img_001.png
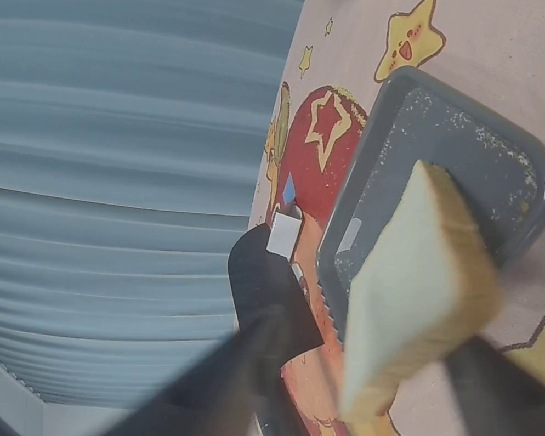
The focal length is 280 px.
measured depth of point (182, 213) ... 117.1 cm
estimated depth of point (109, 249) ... 127.9 cm
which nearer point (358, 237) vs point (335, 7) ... point (358, 237)
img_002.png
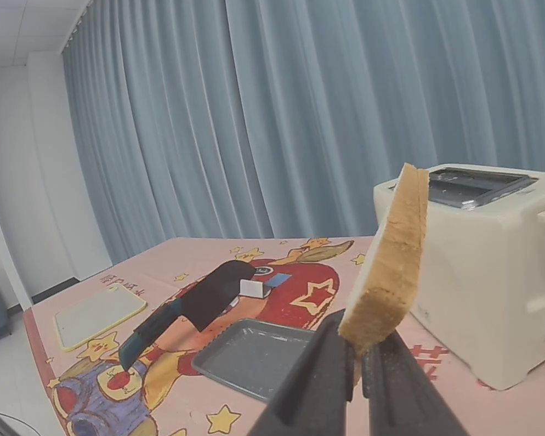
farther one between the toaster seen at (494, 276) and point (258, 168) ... point (258, 168)
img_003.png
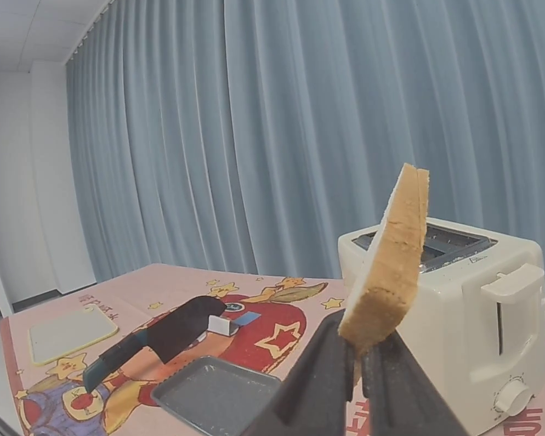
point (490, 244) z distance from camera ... 19.7 cm
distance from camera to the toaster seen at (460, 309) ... 15.4 cm
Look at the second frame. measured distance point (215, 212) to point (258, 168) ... 54.2 cm
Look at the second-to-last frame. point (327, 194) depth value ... 124.4 cm
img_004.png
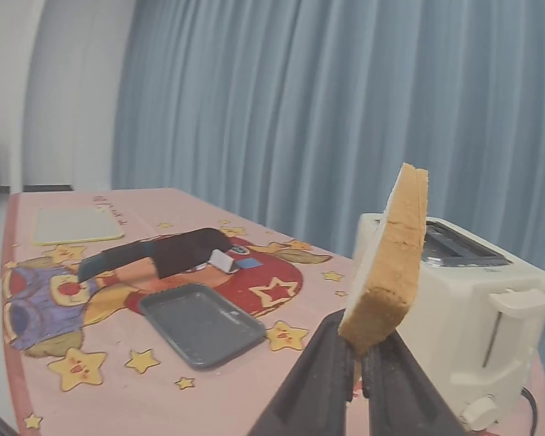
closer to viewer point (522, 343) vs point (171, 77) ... point (522, 343)
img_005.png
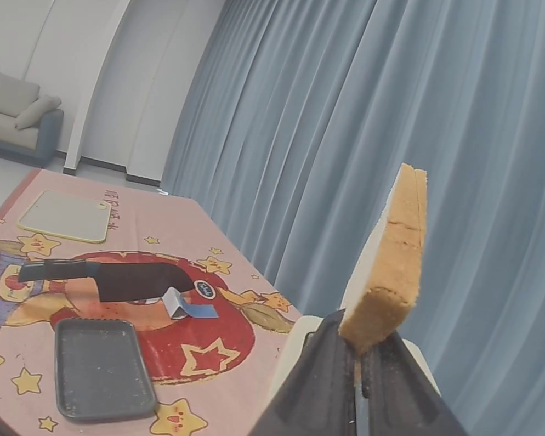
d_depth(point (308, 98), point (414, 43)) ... 49.3 cm
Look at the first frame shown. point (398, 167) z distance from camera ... 13.0 cm
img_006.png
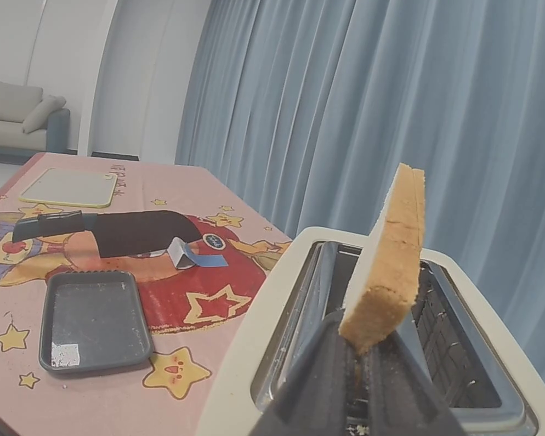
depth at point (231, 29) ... 244.9 cm
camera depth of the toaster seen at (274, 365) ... 9.5 cm
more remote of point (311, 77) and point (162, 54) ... point (162, 54)
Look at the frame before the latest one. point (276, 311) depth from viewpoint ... 56.4 cm
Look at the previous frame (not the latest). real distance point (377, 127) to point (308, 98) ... 51.3 cm
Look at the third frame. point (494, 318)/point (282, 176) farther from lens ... point (282, 176)
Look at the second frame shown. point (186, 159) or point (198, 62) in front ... point (198, 62)
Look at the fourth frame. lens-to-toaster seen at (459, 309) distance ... 16.0 cm
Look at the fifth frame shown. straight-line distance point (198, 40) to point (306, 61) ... 278.5 cm
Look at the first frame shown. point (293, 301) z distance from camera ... 26.3 cm
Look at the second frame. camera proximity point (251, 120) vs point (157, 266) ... point (157, 266)
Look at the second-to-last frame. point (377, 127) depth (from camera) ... 104.1 cm
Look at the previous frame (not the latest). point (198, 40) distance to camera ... 351.1 cm
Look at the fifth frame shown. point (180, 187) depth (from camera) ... 316.6 cm
